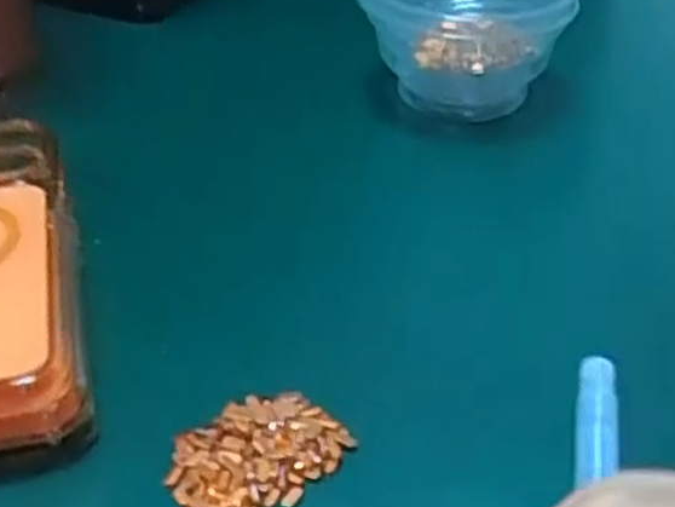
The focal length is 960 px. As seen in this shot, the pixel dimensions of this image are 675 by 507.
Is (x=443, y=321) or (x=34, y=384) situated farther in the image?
(x=443, y=321)

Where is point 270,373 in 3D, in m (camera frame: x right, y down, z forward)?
(-0.044, 0.081, 0.660)

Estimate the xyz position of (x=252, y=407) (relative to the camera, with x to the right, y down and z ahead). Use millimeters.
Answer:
(-28, 52, 329)

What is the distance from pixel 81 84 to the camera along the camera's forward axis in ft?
1.934

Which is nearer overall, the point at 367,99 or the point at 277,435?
the point at 277,435

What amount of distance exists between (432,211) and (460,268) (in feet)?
0.202

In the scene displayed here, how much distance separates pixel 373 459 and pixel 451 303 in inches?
4.59

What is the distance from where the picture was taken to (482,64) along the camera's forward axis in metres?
0.489

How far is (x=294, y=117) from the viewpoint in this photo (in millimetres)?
564

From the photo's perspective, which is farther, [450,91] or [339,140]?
[339,140]

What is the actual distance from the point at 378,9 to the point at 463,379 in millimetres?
290

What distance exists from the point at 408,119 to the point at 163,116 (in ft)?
0.545

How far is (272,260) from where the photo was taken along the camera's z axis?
2.007 ft

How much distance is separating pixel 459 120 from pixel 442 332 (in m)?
0.189

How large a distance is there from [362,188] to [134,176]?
14.2cm

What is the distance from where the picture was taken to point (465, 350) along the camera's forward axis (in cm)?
65.2

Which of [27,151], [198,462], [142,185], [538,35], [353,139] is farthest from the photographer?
[142,185]

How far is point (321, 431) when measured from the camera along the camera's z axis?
317 mm

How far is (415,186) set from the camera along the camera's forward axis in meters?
0.553

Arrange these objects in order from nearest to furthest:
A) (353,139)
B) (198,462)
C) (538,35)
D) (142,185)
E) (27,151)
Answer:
(198,462) < (27,151) < (538,35) < (353,139) < (142,185)

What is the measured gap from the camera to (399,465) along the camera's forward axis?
62.3 cm

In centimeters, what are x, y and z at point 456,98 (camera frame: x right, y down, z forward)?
(6.1, -7.9, 49.7)

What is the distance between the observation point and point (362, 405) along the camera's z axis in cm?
67.0
